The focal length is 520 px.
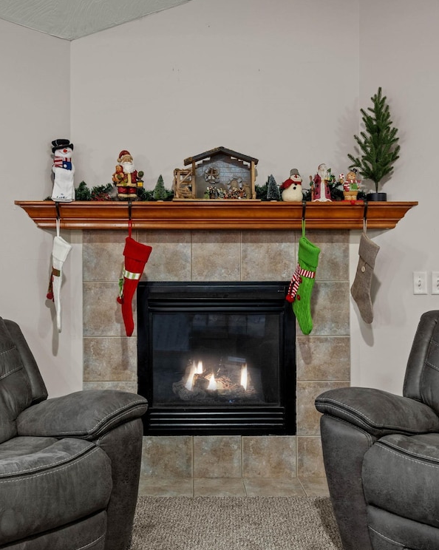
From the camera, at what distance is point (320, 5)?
9.52 ft

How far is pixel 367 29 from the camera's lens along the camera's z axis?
113 inches

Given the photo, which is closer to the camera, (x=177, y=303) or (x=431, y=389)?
(x=431, y=389)

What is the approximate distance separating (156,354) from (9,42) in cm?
182

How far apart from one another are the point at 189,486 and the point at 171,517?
0.42 meters

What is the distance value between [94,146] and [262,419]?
176 centimetres

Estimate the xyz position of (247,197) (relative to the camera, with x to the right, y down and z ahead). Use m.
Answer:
(0.15, -0.41, 2.73)

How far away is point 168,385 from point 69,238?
978mm

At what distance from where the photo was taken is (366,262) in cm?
264

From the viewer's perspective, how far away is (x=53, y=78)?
2799mm

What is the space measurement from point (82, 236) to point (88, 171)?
1.18 feet

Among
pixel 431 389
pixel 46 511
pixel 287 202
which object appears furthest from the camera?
pixel 287 202

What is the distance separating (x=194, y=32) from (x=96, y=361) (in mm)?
1893

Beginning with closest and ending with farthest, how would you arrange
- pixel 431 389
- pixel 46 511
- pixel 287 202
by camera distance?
pixel 46 511
pixel 431 389
pixel 287 202

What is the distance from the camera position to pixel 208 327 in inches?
113

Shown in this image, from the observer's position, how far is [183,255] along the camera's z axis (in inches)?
111

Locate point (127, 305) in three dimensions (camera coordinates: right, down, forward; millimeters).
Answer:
(-465, 155, 2615)

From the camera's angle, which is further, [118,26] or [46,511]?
[118,26]

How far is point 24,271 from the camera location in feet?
8.88

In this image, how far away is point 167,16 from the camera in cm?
287

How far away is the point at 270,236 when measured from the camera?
2830mm

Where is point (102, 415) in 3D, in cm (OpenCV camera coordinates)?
(-41, 50, 182)

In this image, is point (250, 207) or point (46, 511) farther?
point (250, 207)
